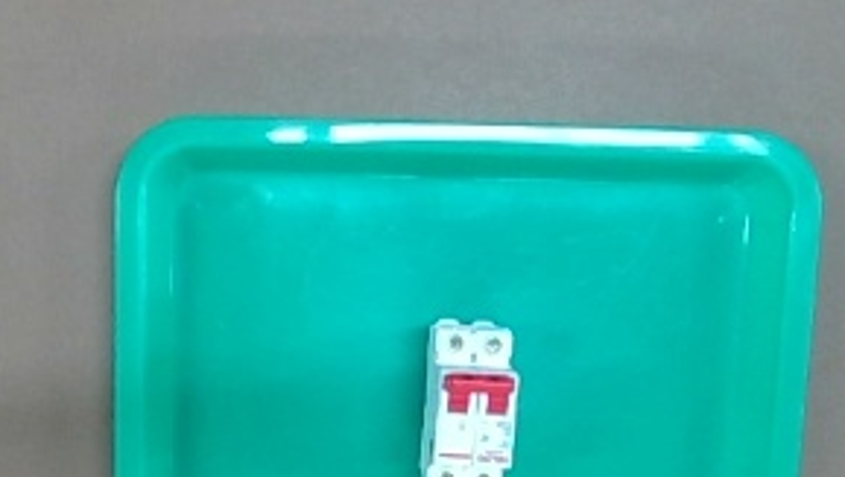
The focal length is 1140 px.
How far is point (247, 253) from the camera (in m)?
0.565
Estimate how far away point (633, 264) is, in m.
0.560
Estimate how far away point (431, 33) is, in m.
0.546
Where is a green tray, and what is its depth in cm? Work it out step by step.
Position in the image: (293, 256)
Endpoints: (116, 385), (803, 402)
Apparent span = √((803 − 116)² + (402 − 385)²) = 687 px
Real span ≈ 33.4 cm
Depth = focal length × real span / apparent span = 1140 × 33.4 / 687 = 55.4 cm
